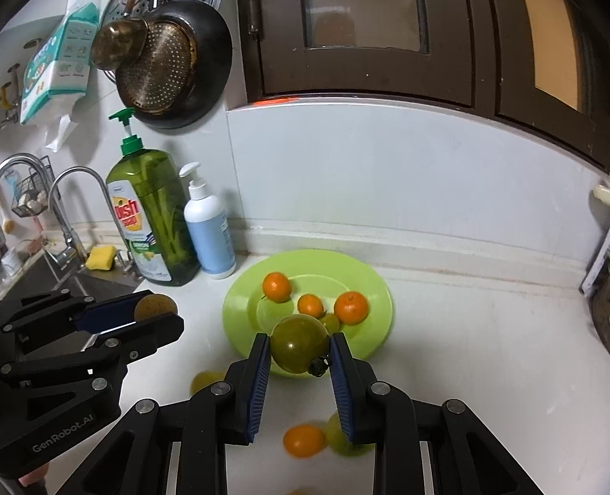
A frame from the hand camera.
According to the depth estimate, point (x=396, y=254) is 39 centimetres from the camera.
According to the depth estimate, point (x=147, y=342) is 11 centimetres from the camera.
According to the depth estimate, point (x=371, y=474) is 16 centimetres from the camera.
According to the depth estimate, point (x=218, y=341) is 30 centimetres from the camera.
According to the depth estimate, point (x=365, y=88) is 33 centimetres from the camera.
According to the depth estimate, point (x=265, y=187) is 40 centimetres from the camera.
